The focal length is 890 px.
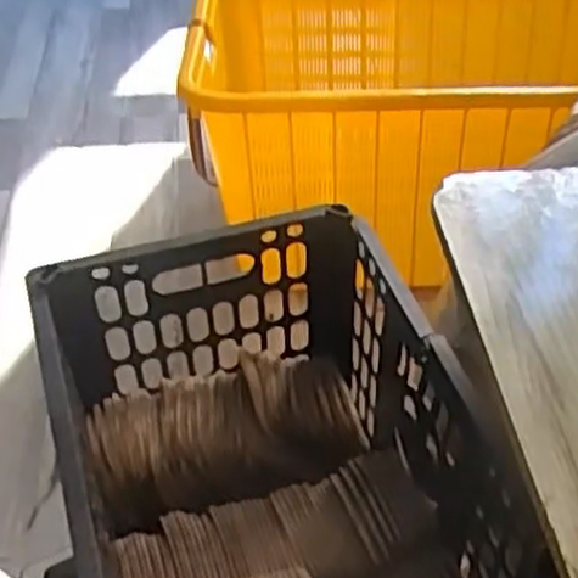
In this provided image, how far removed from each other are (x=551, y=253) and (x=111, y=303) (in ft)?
1.47

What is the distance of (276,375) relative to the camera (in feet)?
3.27

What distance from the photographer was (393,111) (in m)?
1.34

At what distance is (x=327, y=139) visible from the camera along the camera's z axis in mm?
1382

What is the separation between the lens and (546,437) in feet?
1.85

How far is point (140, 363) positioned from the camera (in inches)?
38.84

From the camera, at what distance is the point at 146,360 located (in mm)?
989

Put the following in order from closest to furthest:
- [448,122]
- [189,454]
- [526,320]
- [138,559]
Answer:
[526,320] < [138,559] < [189,454] < [448,122]

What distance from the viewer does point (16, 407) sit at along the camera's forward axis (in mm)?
1442

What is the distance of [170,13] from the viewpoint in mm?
2844

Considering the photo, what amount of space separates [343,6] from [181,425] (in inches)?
43.79

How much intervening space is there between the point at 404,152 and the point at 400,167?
0.02 meters

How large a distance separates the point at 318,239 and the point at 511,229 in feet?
0.90

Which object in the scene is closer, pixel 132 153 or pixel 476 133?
pixel 476 133

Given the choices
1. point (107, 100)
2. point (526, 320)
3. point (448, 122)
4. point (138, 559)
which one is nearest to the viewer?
point (526, 320)

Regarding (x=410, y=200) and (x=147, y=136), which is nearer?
(x=410, y=200)

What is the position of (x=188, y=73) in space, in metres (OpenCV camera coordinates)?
(-0.152, -0.327, 1.406)

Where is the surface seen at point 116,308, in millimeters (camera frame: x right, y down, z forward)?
(-174, 20, 928)

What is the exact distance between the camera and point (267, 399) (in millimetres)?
990

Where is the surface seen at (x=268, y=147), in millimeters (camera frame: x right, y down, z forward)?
(-30, -215, 1394)

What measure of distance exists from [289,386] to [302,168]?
50.6 centimetres

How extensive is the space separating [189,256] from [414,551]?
14.38 inches

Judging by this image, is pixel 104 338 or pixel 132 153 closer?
pixel 104 338
